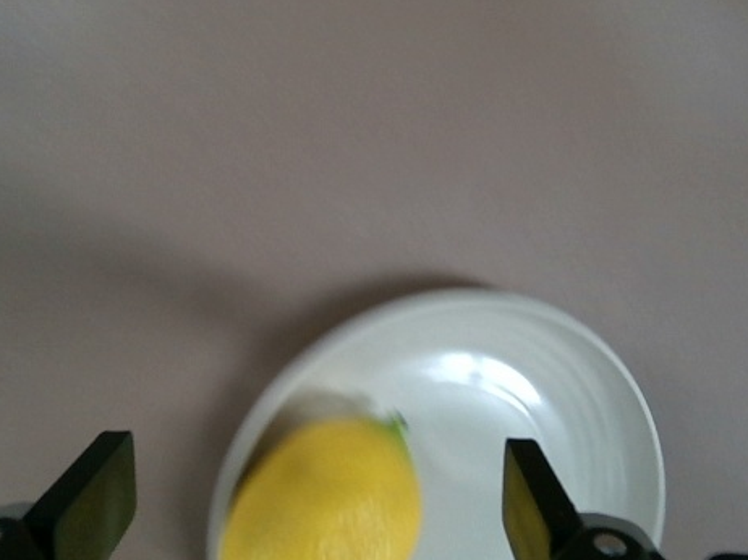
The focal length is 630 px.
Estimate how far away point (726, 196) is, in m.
0.303
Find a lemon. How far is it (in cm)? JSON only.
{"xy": [319, 534], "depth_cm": 22.1}
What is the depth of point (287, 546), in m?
0.219
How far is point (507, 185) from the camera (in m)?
0.264
